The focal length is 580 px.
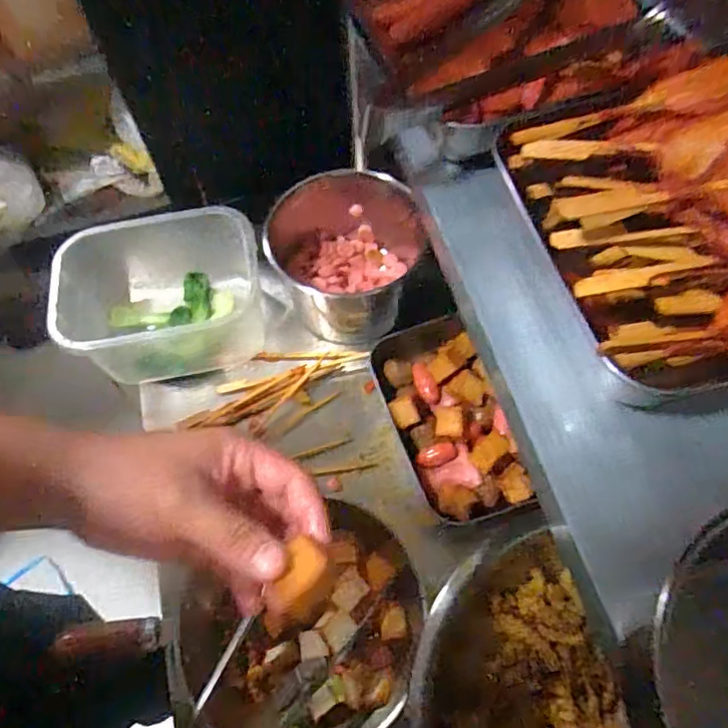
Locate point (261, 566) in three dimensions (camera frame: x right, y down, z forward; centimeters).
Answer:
(-4.8, 9.4, 26.7)

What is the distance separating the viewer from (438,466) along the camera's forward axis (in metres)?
0.525

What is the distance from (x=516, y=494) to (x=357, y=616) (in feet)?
0.551

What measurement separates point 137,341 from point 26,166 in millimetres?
1212

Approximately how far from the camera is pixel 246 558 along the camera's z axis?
0.270 metres

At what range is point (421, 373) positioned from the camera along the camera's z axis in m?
0.557

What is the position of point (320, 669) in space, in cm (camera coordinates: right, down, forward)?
(-3.3, 23.4, 44.2)

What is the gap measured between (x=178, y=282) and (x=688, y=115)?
0.506 meters

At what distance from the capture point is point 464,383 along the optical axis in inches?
21.34

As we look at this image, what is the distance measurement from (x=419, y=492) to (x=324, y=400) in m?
0.132

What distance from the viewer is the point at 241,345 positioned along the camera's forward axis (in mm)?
571

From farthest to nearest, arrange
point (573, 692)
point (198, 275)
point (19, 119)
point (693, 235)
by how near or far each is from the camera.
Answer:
point (19, 119), point (198, 275), point (573, 692), point (693, 235)

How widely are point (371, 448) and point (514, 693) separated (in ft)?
0.764

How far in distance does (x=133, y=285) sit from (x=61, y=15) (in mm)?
722

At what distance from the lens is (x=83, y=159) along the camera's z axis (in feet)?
4.817

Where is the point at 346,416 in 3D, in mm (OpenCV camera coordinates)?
(-18, 53, 577)

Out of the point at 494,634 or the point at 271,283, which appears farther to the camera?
the point at 271,283

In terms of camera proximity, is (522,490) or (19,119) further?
(19,119)

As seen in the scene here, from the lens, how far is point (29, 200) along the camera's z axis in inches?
56.86

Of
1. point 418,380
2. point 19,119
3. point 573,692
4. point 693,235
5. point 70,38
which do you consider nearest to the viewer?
point 693,235

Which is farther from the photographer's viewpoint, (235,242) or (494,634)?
(235,242)

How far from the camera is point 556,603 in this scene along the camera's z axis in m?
0.458

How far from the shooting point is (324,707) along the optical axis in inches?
17.06
